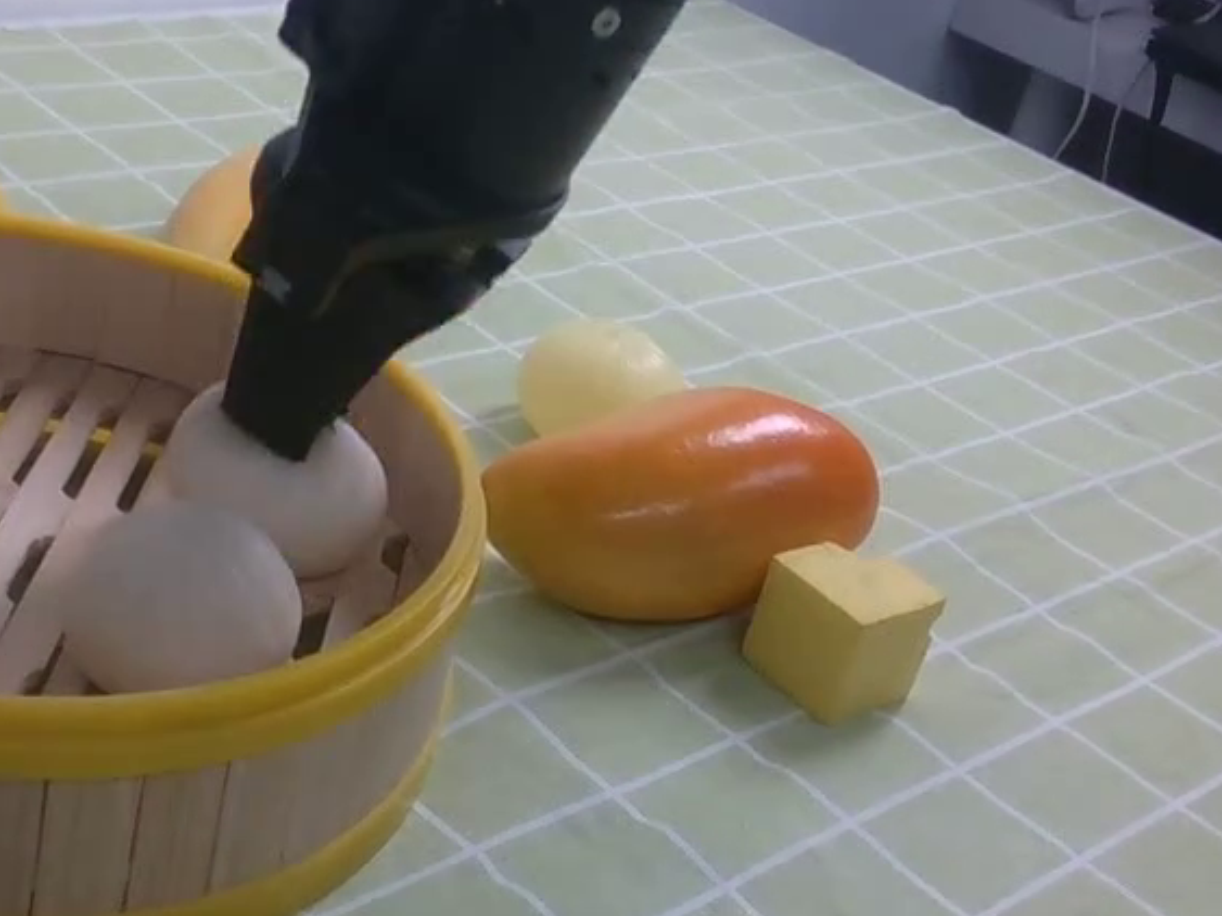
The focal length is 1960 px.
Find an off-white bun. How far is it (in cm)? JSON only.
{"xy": [313, 502], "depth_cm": 46.6}
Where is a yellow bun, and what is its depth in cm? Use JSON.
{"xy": [207, 198], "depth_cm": 66.0}
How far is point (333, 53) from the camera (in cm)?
40.5
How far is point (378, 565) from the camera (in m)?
0.483
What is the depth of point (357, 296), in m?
0.428
